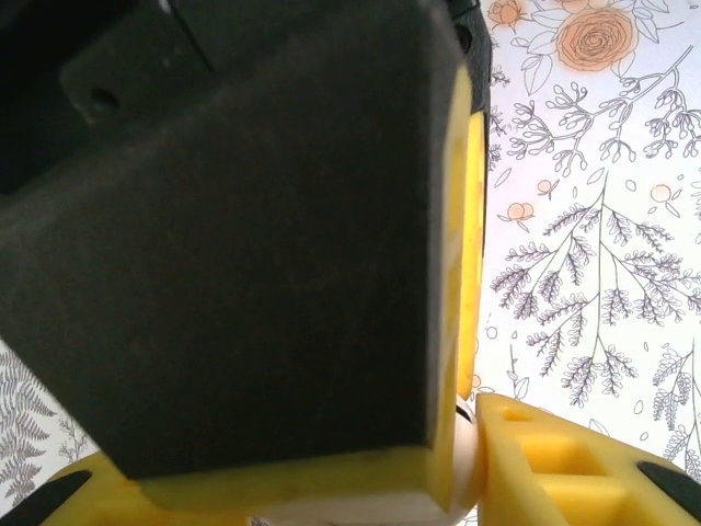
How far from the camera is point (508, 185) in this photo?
244 mm

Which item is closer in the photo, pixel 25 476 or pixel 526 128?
pixel 526 128

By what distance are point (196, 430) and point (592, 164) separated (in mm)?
247

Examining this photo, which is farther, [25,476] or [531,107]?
[25,476]

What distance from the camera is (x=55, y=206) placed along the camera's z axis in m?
0.039

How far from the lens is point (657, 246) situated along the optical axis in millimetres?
211

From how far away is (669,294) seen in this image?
20.6 centimetres

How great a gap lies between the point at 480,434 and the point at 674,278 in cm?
18.8

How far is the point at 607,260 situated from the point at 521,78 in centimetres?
11.7

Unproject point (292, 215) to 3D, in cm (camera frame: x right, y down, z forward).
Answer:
(-0.5, -0.4, 3.3)

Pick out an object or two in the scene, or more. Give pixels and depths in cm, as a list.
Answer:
- case [466,438]: 7.5 cm

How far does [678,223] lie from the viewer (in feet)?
0.688

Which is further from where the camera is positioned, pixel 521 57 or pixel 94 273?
pixel 521 57

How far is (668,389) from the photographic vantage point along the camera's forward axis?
0.656 ft

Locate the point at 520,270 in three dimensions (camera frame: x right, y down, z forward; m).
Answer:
(0.091, 0.004, 0.234)

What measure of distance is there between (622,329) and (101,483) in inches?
8.94

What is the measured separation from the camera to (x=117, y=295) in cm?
3.9

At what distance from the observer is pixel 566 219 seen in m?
0.229
